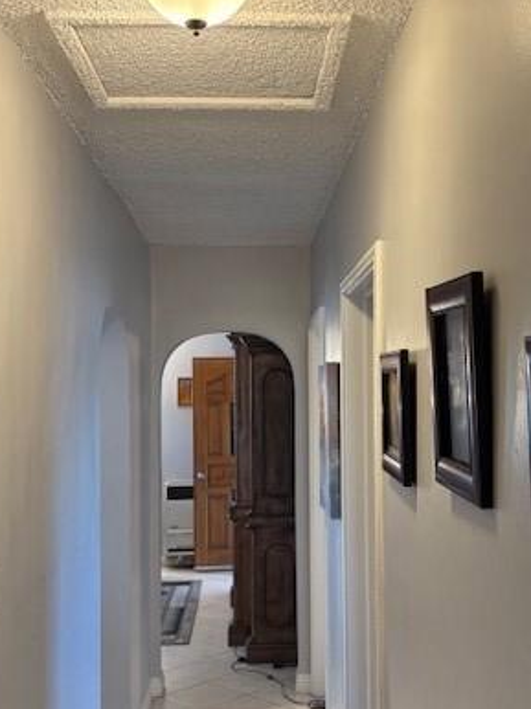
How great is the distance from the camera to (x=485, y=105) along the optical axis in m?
1.22

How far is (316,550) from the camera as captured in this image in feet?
14.4

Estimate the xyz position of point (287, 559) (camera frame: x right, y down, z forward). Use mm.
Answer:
(136, 1259, 5218)

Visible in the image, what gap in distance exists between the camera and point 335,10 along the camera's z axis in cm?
182

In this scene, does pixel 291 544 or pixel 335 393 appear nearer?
pixel 335 393

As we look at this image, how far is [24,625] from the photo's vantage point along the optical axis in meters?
1.99

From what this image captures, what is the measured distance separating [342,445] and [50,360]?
125 cm

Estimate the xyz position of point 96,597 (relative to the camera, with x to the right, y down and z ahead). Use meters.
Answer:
(-0.57, 0.83, 2.90)

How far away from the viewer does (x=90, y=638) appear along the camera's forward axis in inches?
110

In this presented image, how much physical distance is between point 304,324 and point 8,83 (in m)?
2.90

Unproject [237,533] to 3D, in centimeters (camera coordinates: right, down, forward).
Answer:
(-17, 111, 530)

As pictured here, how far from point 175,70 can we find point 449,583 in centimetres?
142

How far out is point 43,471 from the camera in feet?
7.14

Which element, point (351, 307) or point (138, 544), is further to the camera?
point (138, 544)

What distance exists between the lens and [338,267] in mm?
3212

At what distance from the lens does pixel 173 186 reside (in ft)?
10.9

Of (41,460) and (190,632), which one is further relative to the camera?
(190,632)

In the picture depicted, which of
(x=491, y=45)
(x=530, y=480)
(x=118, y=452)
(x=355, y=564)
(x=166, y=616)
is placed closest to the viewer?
(x=530, y=480)

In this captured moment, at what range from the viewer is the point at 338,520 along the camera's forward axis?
3.37m

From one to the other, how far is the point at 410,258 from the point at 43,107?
1.08m

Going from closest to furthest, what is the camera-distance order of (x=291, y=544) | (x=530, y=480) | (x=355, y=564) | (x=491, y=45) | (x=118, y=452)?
(x=530, y=480)
(x=491, y=45)
(x=355, y=564)
(x=118, y=452)
(x=291, y=544)

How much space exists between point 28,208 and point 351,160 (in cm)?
117

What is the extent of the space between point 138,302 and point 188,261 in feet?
1.93
